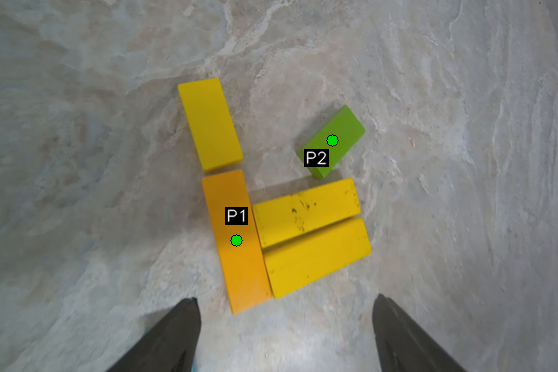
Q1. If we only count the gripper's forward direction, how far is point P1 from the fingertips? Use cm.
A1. Approximately 6cm

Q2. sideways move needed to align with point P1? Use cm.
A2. Left 3cm

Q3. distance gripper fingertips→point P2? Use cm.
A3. Approximately 14cm

